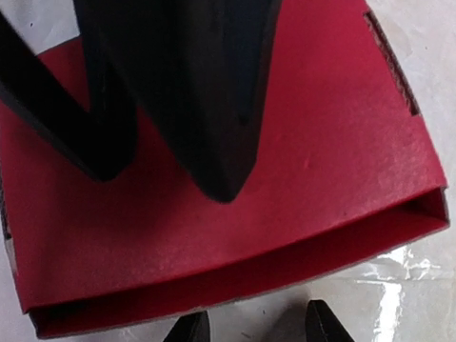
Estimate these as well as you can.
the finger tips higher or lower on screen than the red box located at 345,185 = lower
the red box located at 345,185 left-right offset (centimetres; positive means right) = 2.1
